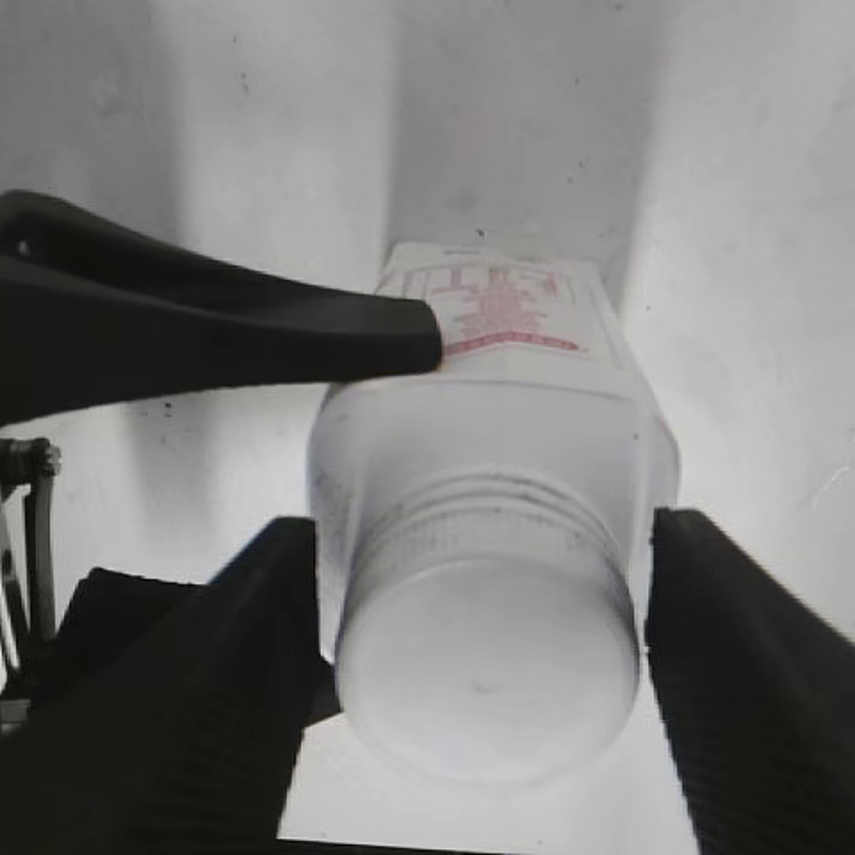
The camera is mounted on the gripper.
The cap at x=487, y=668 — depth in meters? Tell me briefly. The range from the camera to the cap at x=487, y=668 is 0.107 meters.
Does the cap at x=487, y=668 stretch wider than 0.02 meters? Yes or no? Yes
